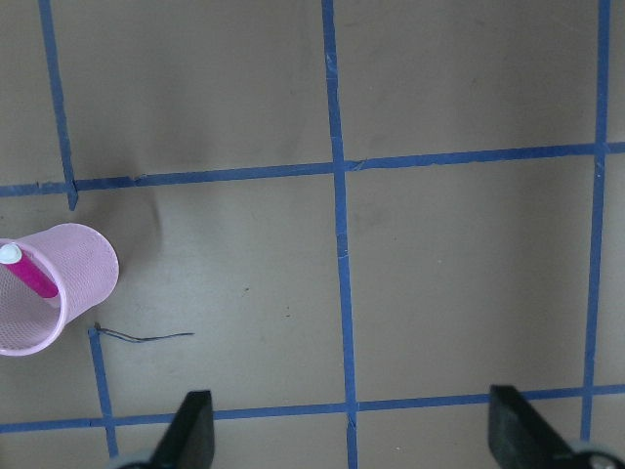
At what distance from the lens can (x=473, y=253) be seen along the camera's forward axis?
1.399 ft

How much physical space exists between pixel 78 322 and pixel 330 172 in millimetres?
281

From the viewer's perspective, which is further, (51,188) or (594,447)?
(594,447)

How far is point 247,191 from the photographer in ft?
1.362

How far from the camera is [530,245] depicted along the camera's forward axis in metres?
0.425

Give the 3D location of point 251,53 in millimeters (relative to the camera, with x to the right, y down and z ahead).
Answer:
(-54, -159, 393)

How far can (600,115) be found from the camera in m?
0.402

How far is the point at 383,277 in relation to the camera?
43.0 centimetres

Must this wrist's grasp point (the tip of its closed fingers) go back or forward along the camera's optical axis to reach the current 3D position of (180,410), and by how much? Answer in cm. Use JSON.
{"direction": "back", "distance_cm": 2.8}

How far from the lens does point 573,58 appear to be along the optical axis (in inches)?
15.47

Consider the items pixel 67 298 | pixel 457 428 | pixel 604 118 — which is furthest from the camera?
pixel 457 428

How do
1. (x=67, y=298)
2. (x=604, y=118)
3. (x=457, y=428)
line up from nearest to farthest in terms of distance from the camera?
1. (x=67, y=298)
2. (x=604, y=118)
3. (x=457, y=428)

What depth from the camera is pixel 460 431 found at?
462mm

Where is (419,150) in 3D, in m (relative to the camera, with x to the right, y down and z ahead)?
(0.095, -0.077, 0.408)

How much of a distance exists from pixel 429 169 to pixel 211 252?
0.215m

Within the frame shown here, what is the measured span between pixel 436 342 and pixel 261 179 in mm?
230

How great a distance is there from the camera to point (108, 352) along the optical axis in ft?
1.452

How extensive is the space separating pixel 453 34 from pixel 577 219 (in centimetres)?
20.3

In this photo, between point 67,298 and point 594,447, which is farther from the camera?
point 594,447

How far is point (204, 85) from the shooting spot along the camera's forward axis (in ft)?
1.305

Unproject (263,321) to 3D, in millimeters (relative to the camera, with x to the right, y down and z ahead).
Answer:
(-49, 82, 439)

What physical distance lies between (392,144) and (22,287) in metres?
0.342

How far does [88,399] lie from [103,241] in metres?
0.165

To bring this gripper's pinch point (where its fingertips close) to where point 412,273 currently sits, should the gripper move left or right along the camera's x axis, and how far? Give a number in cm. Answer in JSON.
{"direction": "right", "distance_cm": 8.1}

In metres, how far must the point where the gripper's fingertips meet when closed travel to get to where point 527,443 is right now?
0.061

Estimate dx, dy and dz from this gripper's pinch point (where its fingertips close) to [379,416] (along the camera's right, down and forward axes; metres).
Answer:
(0.054, 0.124, 0.298)

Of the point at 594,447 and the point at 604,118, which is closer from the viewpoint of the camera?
the point at 604,118
